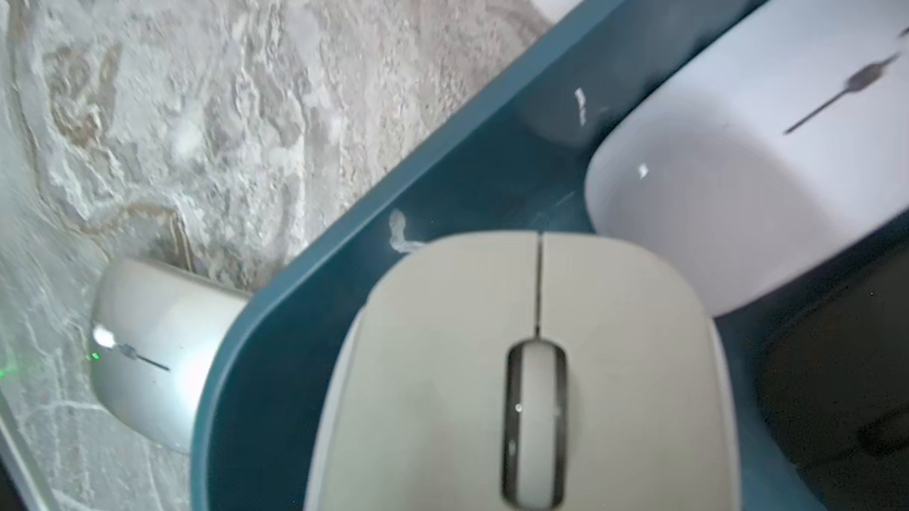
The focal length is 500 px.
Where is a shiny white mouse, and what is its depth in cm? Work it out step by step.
Location: (164, 315)
Opposite edges: (123, 421), (181, 270)
Size in pixels = √((181 - 123)² + (421 - 270)²) = 162 px
Real size ≈ 5.7 cm
Distance = focal length · real size / size in pixels = 500 · 5.7 / 162 = 17.6 cm
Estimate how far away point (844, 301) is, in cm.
11.9
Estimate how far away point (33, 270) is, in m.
0.228
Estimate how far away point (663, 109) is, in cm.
12.6
